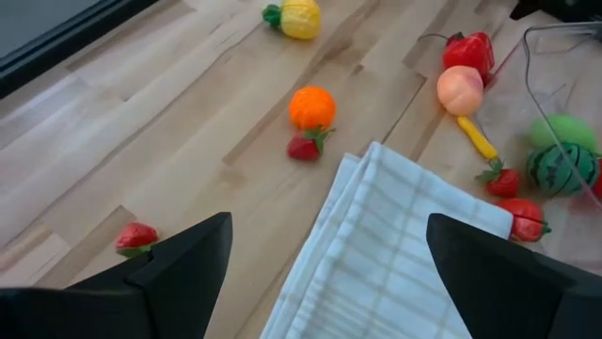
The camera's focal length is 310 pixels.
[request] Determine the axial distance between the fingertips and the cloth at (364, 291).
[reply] About 4.7 inches, forward only.
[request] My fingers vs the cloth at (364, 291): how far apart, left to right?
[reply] Should be 1.7 inches to the right.
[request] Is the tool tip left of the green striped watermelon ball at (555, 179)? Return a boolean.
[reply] True
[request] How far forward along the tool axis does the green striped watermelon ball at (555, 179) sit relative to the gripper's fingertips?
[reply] Estimated 8.4 inches.
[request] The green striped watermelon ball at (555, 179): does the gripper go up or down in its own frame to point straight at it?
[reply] Move the gripper down.
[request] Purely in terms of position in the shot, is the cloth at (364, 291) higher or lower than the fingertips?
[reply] In the shot, the cloth at (364, 291) appears lower than the fingertips.
